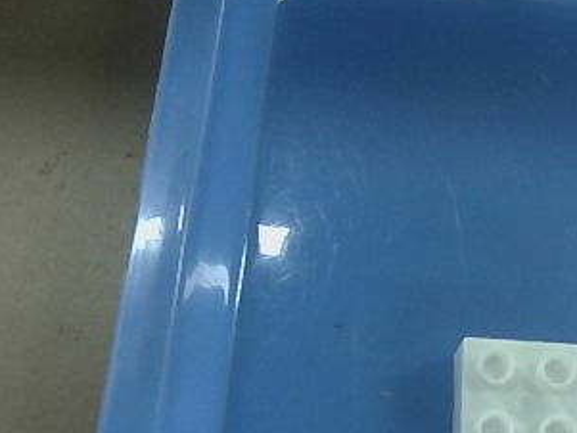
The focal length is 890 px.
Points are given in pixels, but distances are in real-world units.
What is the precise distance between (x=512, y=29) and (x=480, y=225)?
68mm

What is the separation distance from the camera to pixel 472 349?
0.722ft

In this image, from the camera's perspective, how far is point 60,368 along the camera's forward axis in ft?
0.81

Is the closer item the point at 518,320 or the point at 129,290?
the point at 129,290

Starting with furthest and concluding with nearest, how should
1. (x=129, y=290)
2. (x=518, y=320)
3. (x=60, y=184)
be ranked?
(x=60, y=184), (x=518, y=320), (x=129, y=290)

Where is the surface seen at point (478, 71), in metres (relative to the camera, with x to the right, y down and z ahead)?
(0.059, -0.045, 0.272)

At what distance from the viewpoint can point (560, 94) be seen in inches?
10.55

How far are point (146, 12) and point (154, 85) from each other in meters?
0.03

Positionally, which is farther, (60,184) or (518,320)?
(60,184)

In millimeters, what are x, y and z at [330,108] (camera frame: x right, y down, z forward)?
(13, -33, 270)

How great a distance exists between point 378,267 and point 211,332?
0.05 meters

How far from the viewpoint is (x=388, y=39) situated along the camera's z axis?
278 mm

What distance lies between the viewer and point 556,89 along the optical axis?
0.27 metres

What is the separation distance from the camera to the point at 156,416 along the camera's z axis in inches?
8.38

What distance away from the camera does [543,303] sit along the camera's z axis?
24.4 centimetres

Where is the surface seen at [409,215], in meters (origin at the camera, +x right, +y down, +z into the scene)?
(0.035, 0.000, 0.256)

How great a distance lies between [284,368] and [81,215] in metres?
0.07

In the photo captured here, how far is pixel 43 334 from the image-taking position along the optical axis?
0.25 meters

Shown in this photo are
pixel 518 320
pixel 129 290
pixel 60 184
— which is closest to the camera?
pixel 129 290

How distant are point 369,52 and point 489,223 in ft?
0.22

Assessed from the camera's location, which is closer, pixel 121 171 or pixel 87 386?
pixel 87 386

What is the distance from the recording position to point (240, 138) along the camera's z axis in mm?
263

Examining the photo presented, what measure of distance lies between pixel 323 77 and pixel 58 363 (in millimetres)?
112
